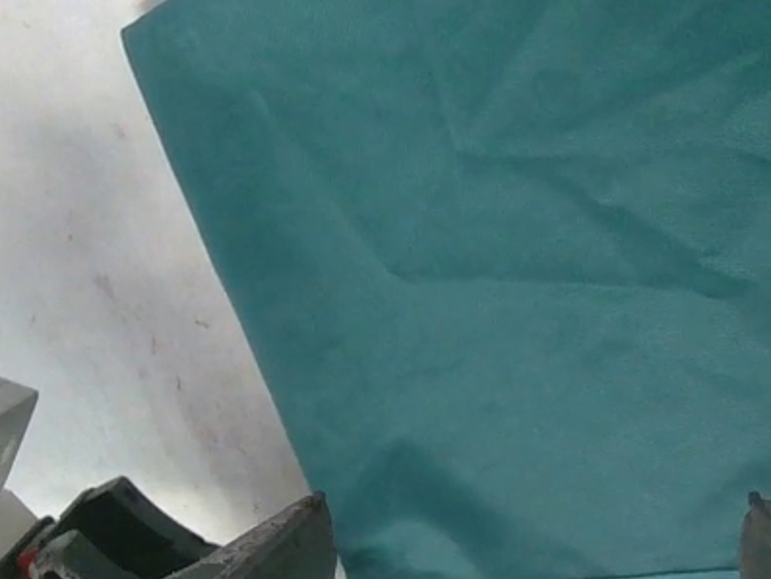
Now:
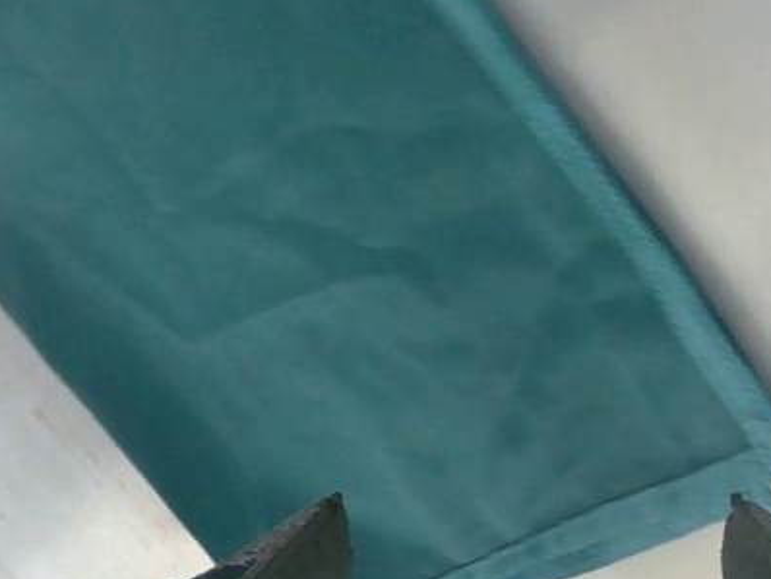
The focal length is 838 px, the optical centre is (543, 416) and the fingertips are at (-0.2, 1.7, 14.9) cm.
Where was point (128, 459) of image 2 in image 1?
[258, 370]
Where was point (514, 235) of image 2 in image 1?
out of view
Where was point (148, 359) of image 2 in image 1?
[325, 277]
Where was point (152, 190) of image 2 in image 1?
[458, 126]
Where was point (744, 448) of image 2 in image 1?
out of view
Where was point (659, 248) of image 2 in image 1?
out of view
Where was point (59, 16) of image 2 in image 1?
out of view
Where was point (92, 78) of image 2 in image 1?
out of view
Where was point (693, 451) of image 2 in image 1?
out of view
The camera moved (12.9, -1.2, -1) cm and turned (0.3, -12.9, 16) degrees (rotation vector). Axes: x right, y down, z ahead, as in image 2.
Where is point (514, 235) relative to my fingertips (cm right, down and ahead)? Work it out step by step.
Match in image 1: out of view, so can't triangulate
Depth by eye ≈ 19.9 cm
Right of the camera = (x - centre x) · depth / focal length = (514 - 543) · 19.9 / 838 = -0.7 cm
Down from the camera = (y - centre y) · depth / focal length = (235 - 416) · 19.9 / 838 = -4.3 cm
From the fingertips = (right, down, depth) - fingertips = (-0.7, -4.3, 19.9) - (-0.2, 1.7, 14.9) = (-0.5, -6.0, 5.0) cm
Between the fingers? no
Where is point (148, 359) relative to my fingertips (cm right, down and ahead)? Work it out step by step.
Match in image 1: (325, 277)
Lens distortion: small
Without the rotation = (325, 277) rotated by (-0.3, 12.9, -16) degrees = (488, 324)
Disparity in x = 488 - 148 = 340 px
Pixels from centre = 488 - 543 = -55 px
Depth = (focal length · move right - pixels from centre · move ahead) / disparity = (838 · 12.9 - (-55) · (-1)) / 340 = (10810.2 - 55) / 340 = 10755.2 / 340 = 31.6 cm
Right of the camera ≈ -15.0 cm
Down from the camera ≈ -2.2 cm
From the fingertips = (right, down, depth) - fingertips = (-15.0, -2.2, 31.6) - (-0.2, 1.7, 14.9) = (-14.8, -3.9, 16.7) cm
Between the fingers? no
